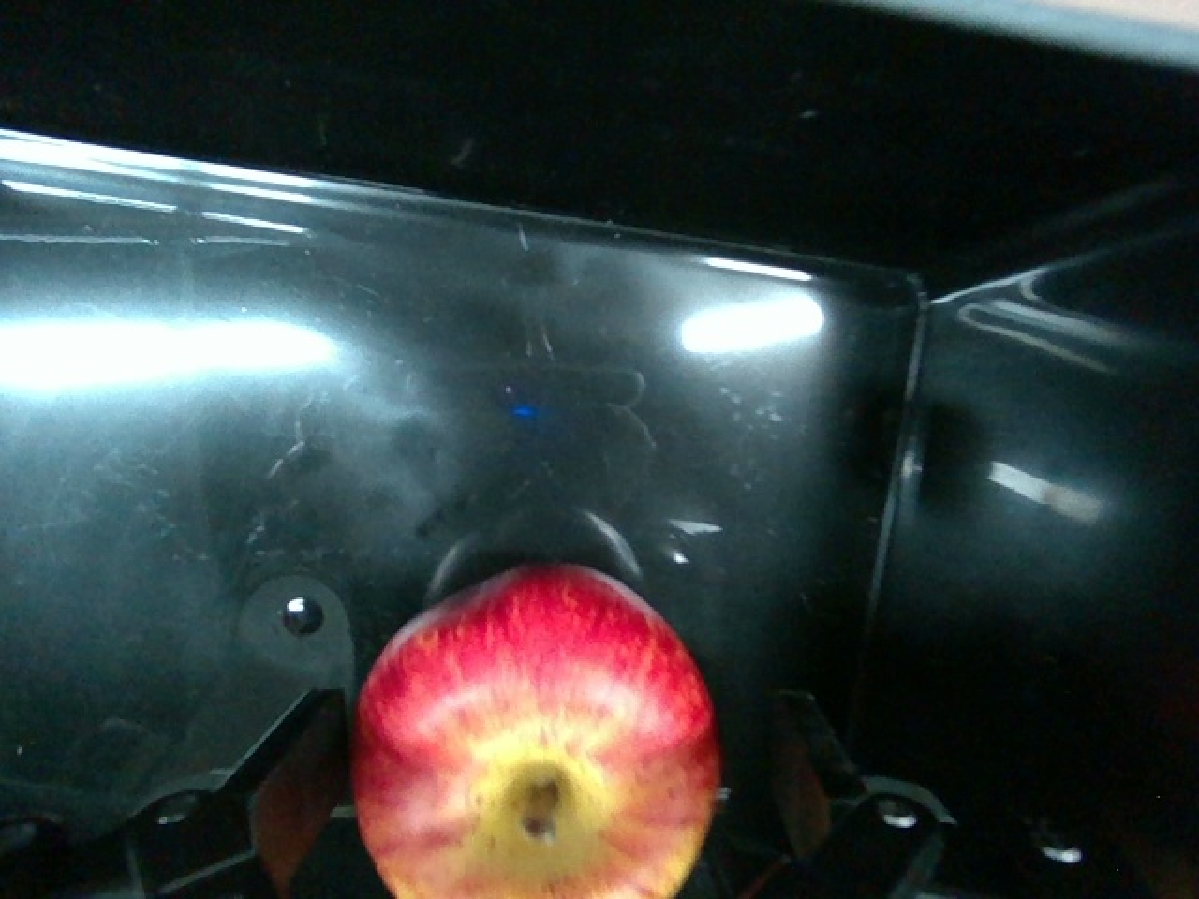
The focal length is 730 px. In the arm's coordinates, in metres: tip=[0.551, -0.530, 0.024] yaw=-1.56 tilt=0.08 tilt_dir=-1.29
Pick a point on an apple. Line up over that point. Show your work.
Apple: at (538, 740)
Where the gripper would land: (559, 732)
Error right in the image ≈ -0.004 m
Error up in the image ≈ 0.015 m
Image right, in the arm's axes = (cos(yaw), sin(yaw)) = (cos(-1.56), sin(-1.56)) = (0.011, -1.000)
Image up, in the arm's axes = (-sin(yaw), cos(yaw)) = (1.000, 0.011)
Move = error right × image right + error up × image up = -0.004 × (0.011, -1.000) + 0.015 × (1.000, 0.011) = (0.015, 0.004) m
Target = tip + move = (0.551, -0.530) + (0.015, 0.004) = (0.566, -0.526) m
Distance to move = √(0.015² + 0.004²) = 0.016 m
Lined up before the move (within 0.02 m)? 0.016 < 0.02, so yes
